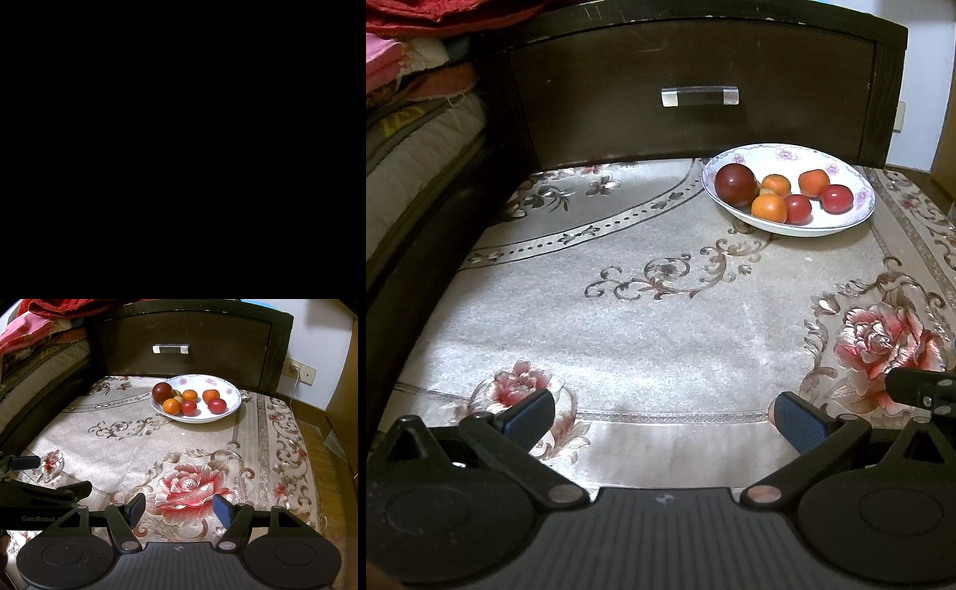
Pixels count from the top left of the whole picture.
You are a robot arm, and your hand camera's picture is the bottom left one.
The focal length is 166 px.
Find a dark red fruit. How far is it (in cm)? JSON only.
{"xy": [163, 392], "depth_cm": 28.9}
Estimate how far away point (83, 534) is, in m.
0.056
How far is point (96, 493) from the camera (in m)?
0.210
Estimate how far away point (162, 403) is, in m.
0.301
